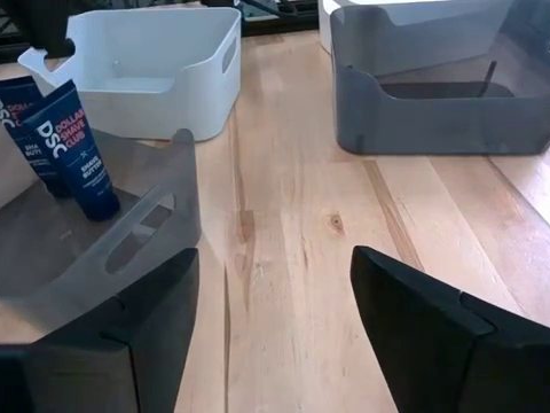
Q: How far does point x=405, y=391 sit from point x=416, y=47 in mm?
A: 393 millimeters.
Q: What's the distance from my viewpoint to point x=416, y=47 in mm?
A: 400 millimeters.
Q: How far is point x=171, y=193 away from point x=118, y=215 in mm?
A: 104 millimeters.
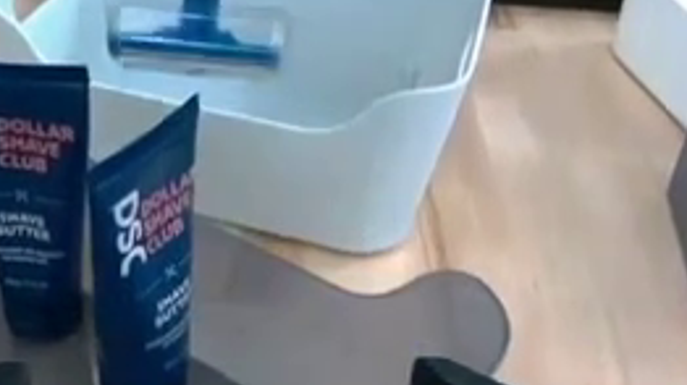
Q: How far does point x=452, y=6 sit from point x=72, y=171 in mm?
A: 216 millimeters.
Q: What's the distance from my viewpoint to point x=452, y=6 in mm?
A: 406 millimeters.
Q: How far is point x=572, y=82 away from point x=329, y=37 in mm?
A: 142 millimeters.
